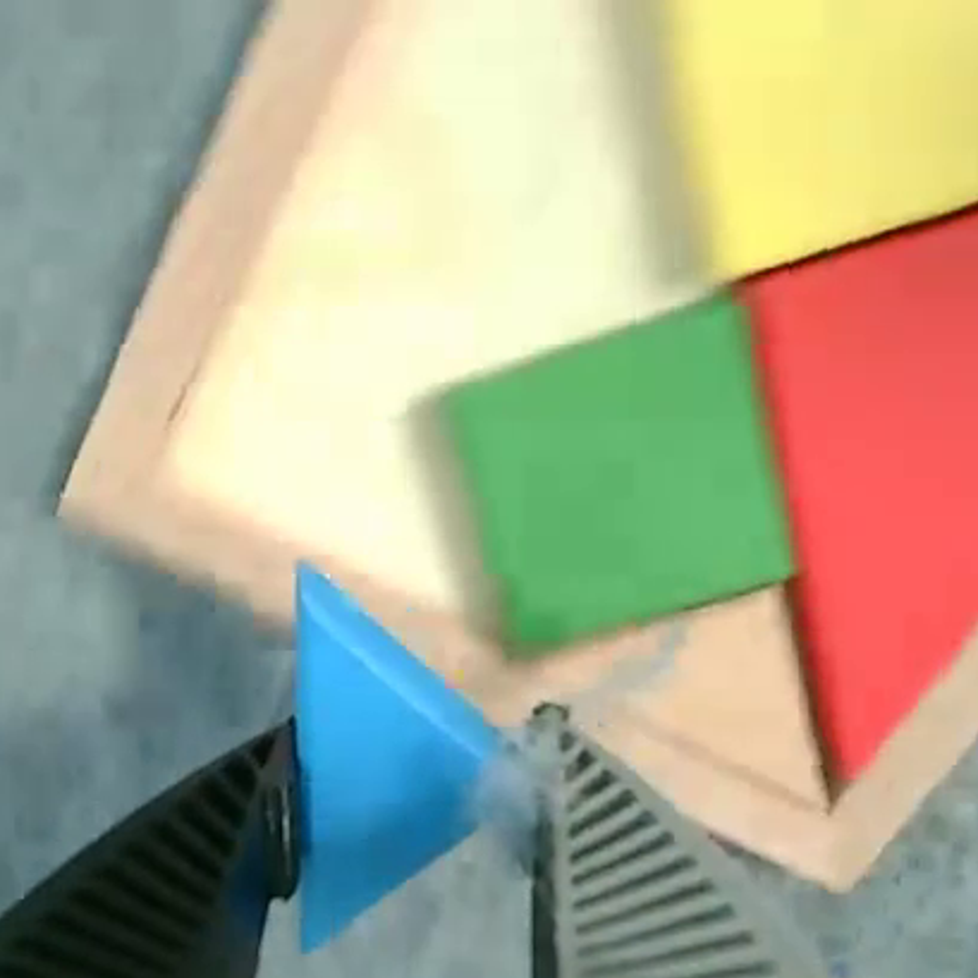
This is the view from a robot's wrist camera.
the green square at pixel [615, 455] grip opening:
4 centimeters
